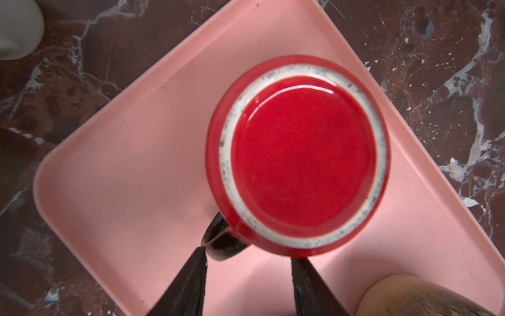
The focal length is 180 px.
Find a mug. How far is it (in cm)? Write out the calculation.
Pixel: (297, 152)
Edges: (206, 155), (389, 163)
Size in the image = √((389 − 206)² + (163 − 155)²) = 183 px
Physical size ≈ 7.6 cm
Depth = focal length × physical size ÷ size in the image = 180 × 7.6 ÷ 183 = 7.5 cm
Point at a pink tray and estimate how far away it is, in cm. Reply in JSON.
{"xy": [125, 200], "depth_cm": 14.8}
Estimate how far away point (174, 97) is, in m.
0.151
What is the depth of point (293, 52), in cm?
15.9
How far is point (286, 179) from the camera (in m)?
0.074
